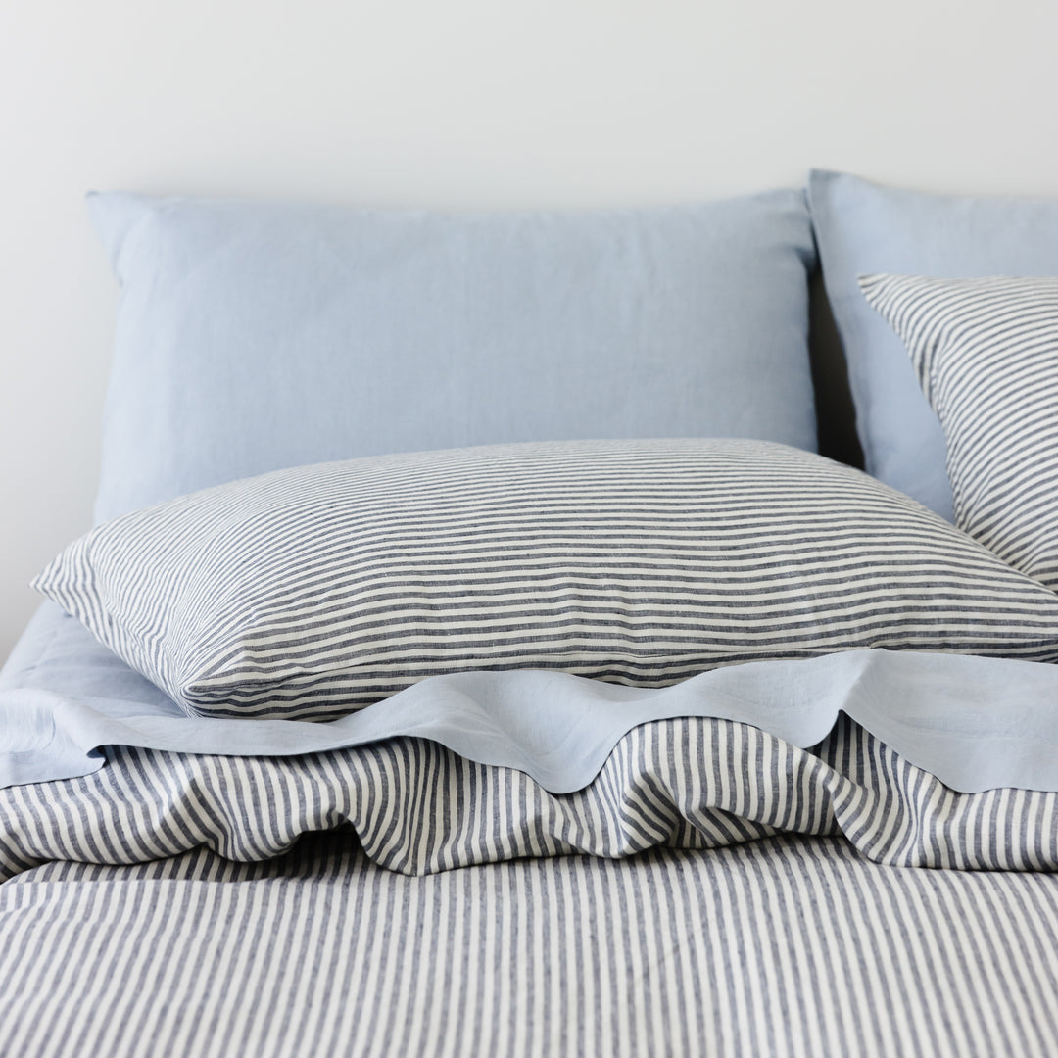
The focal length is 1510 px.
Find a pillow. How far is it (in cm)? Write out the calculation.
Location: (444, 333)
Edge pixels: (116, 349), (803, 312)
Apparent span = √((803 - 116)² + (349 - 312)²) = 688 px
True span ≈ 67.0 cm
Distance = focal length · true span / apparent span = 1510 · 67.0 / 688 = 147.0 cm
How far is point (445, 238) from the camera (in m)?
1.491
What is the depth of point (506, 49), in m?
1.553
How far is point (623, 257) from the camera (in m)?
1.498
